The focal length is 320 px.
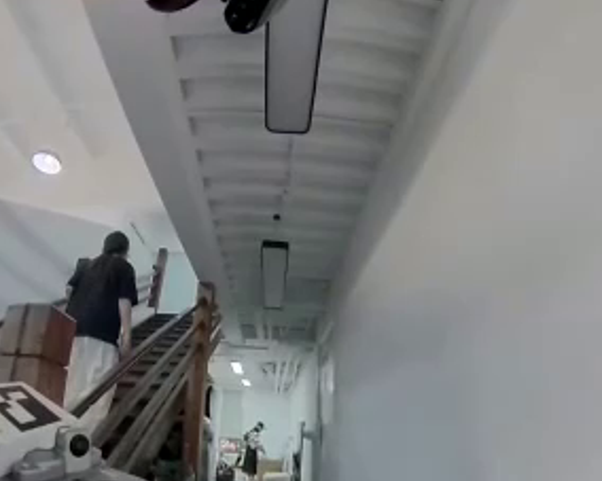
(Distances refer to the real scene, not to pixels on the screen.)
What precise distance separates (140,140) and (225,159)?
61.9cm

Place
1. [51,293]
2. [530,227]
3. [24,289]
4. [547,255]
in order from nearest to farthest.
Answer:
1. [547,255]
2. [530,227]
3. [24,289]
4. [51,293]

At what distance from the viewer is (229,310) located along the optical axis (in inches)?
164.33

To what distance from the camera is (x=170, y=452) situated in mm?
2280

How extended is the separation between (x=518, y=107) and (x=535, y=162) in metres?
0.192

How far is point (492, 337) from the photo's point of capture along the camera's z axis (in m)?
0.825

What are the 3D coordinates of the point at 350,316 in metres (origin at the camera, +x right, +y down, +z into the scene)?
(0.429, 0.631, 2.667)

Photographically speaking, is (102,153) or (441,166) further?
(102,153)

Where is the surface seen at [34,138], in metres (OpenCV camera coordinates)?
(-2.754, -1.293, 2.973)

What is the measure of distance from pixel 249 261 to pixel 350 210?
1.296 metres

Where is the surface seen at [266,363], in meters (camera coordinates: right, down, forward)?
(-0.485, 1.662, 4.157)

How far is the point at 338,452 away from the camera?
2.378m

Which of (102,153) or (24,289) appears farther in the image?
(102,153)

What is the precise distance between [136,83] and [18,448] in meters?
1.767

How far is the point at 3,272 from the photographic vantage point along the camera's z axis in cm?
237.1

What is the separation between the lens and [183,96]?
1.853m

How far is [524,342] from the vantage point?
0.689 meters

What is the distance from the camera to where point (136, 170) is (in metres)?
3.568

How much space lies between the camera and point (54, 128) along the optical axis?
9.557 ft

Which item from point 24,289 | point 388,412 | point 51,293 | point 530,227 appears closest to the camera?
point 530,227

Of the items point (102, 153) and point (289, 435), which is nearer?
point (102, 153)

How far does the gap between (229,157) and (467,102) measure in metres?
1.557

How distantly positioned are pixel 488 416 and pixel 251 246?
270.6 centimetres
